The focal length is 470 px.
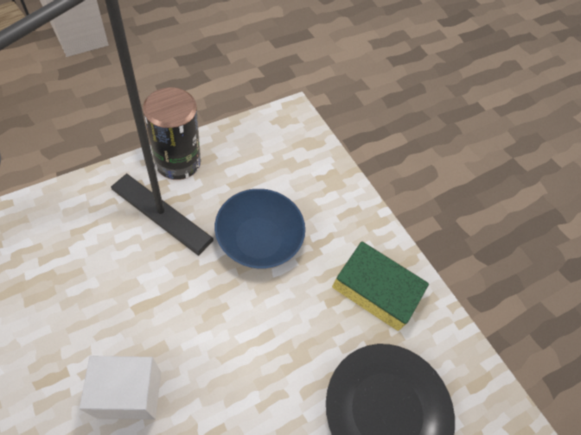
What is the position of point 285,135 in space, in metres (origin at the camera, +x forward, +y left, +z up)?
(0.738, 0.008, 0.127)

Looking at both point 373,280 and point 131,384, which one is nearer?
point 131,384

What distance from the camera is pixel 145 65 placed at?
1.709m

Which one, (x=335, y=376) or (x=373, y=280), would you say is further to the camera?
(x=373, y=280)

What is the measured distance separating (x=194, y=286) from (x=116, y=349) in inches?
4.60

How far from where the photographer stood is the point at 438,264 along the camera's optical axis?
1.443 m

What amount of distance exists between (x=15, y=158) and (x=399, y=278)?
133.3 centimetres

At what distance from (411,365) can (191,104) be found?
417 mm

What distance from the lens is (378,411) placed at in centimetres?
54.8

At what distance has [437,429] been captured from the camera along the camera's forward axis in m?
0.540

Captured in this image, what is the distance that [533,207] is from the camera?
5.223 ft

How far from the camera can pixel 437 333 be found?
0.608m

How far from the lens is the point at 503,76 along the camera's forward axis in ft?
6.223

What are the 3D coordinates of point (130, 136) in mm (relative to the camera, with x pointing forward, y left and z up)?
(1544, 524, 266)

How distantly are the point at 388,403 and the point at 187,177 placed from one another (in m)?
0.396

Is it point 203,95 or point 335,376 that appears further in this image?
point 203,95

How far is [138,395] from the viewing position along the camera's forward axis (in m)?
0.460

